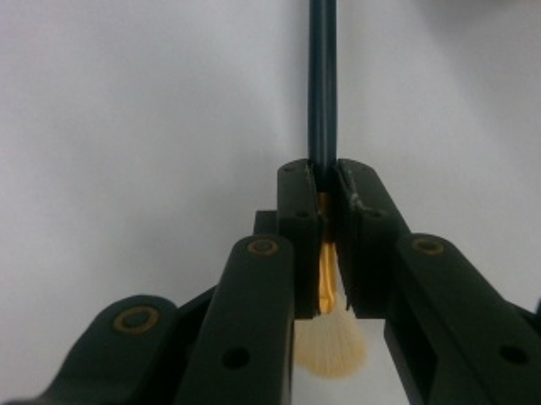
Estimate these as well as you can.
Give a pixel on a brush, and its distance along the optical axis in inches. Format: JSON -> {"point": [323, 102], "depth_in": 3.5}
